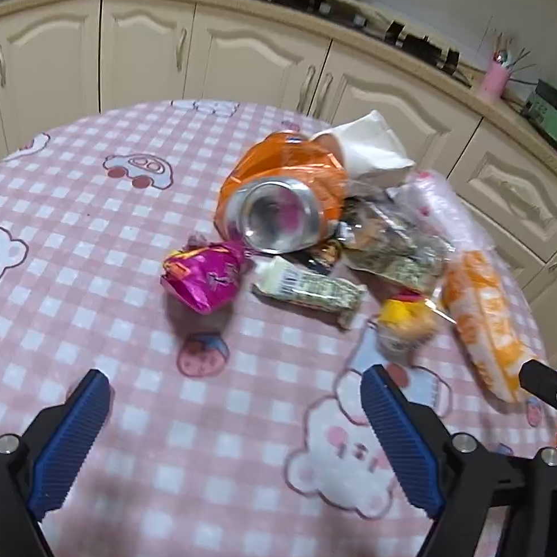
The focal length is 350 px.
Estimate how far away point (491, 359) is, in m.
0.188
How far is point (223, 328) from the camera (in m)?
0.202
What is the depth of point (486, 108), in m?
0.565
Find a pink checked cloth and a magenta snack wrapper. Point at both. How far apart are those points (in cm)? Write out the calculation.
Pink checked cloth: pixel (235, 497), depth ≈ 14.3 cm
Magenta snack wrapper: pixel (201, 275), depth ≈ 18.0 cm
Offset in the image plane ≈ 10.8 cm
Depth offset = 18.0 − 14.3 = 3.7 cm
Straight-line distance = √(offset in the image plane² + depth offset²) = √(10.8² + 3.7²) = 11.4 cm
